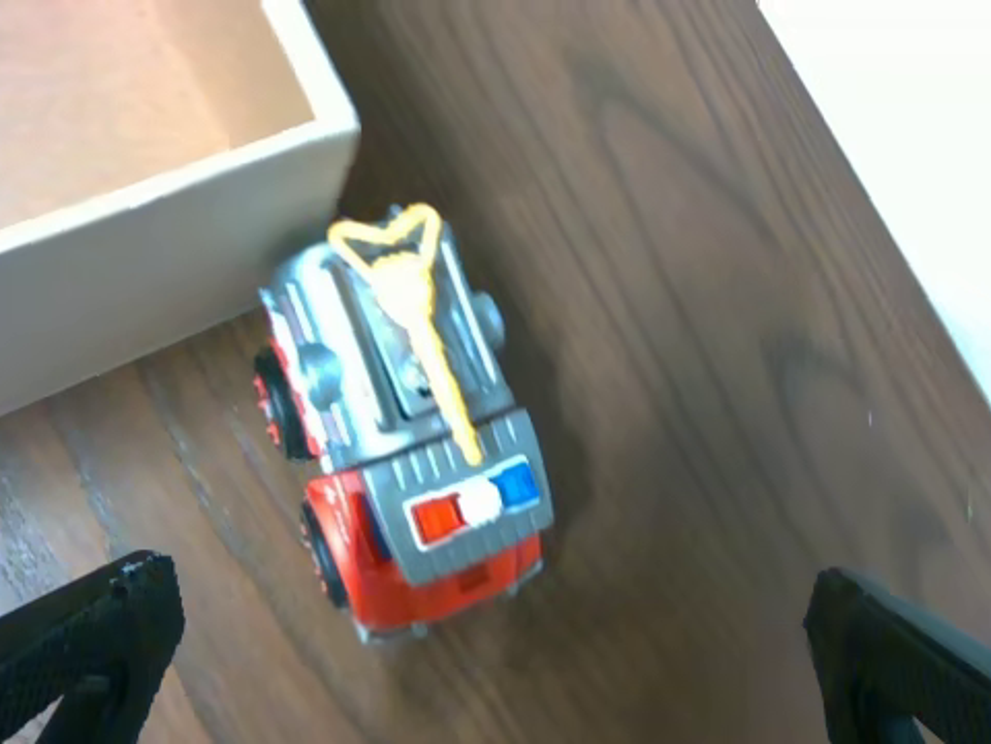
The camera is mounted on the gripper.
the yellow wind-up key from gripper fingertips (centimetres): 8
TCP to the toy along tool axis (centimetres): 6
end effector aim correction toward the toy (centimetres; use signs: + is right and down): [-2, -1]
